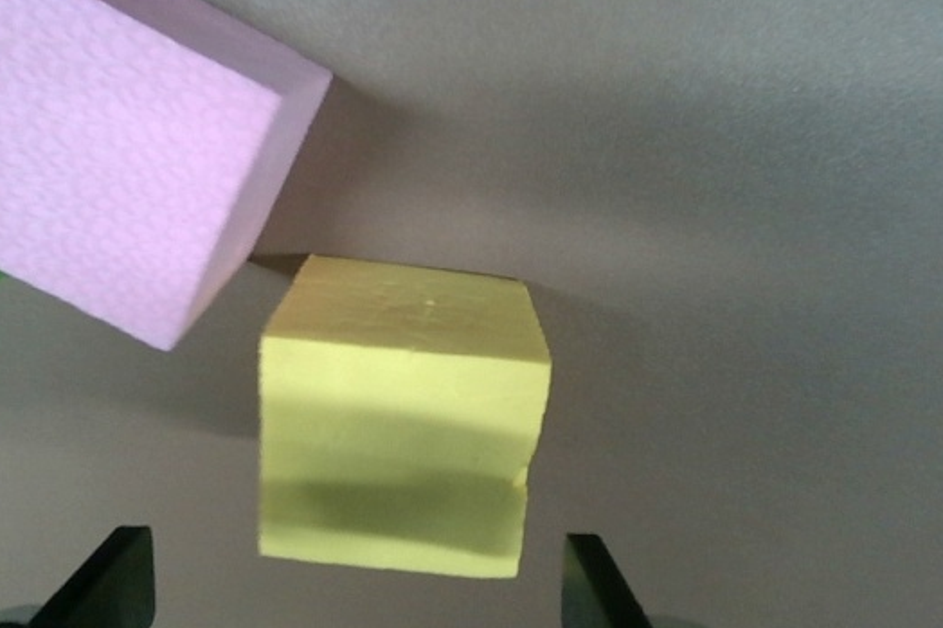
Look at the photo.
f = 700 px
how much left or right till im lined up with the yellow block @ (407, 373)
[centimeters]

From here, 1.1 centimeters to the right.

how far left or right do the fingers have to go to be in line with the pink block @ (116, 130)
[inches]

It's 1.7 inches to the left.

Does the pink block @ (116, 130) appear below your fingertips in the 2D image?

No.

